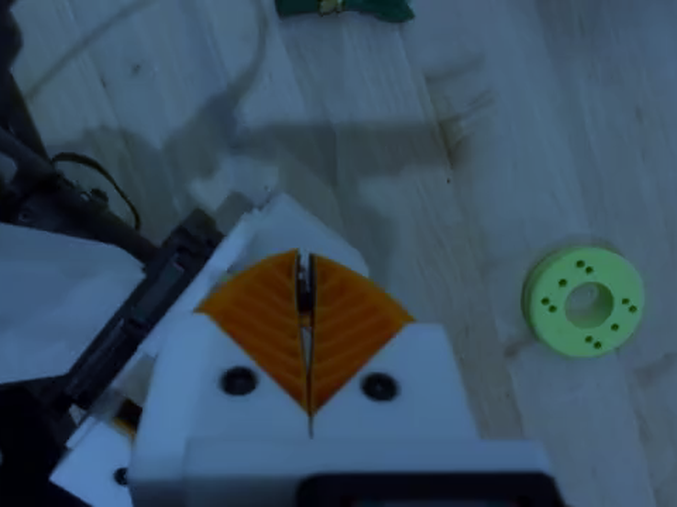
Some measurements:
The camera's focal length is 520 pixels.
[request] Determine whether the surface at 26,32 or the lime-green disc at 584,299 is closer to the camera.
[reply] The surface at 26,32.
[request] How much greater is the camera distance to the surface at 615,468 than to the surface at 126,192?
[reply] 3.3 in.
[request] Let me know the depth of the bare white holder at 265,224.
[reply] 8.5 in.
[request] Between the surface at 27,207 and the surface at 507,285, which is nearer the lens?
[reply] The surface at 27,207.
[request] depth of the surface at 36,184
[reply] 7.9 in.
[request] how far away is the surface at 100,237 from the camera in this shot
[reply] 8.2 in.
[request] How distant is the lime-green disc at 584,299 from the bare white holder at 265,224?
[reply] 12.6 in.
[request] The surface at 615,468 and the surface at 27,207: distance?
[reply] 19.7 in.
